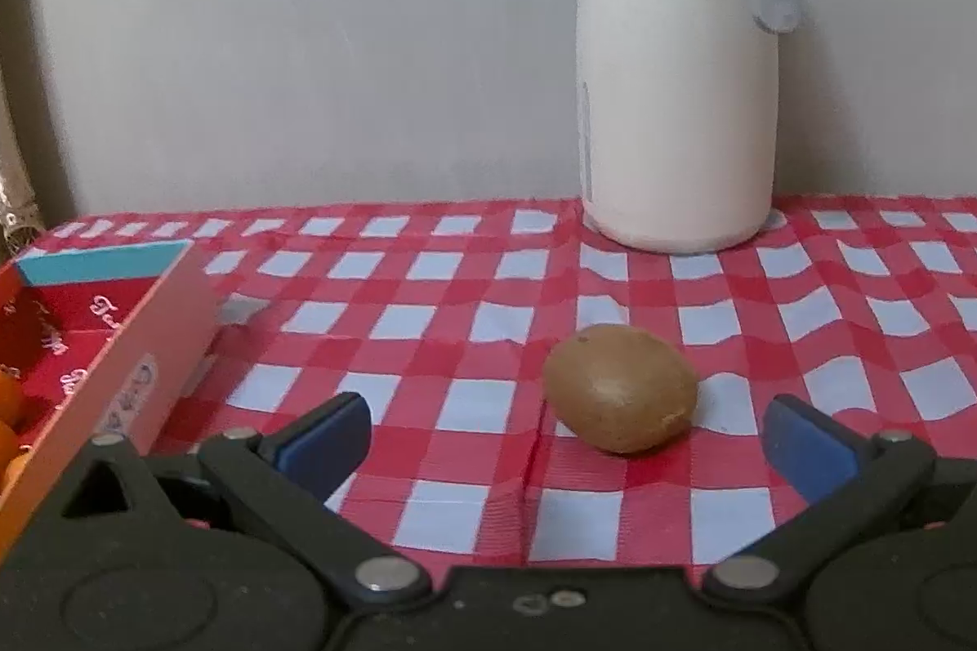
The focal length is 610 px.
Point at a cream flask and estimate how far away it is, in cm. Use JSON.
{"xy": [677, 69], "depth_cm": 31.1}
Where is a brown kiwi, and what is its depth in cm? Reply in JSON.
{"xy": [622, 387], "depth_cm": 21.1}
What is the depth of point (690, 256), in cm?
35.9
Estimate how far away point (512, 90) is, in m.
0.46
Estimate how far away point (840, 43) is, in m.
0.42
